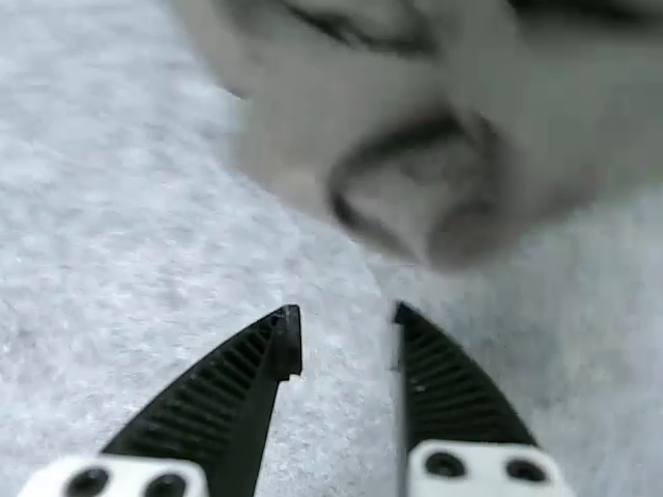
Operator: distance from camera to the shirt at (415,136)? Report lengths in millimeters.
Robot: The camera is 195 mm from the shirt at (415,136).
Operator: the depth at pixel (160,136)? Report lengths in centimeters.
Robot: Estimated at 19.6 cm.
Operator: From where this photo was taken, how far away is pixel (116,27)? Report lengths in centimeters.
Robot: 18.1 cm.
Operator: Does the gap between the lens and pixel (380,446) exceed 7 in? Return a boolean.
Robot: true
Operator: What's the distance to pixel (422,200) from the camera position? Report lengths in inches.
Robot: Pixel (422,200) sits about 8.1 in away.
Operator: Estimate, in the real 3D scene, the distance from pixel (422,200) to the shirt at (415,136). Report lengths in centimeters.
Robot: Looks like 2.8 cm.
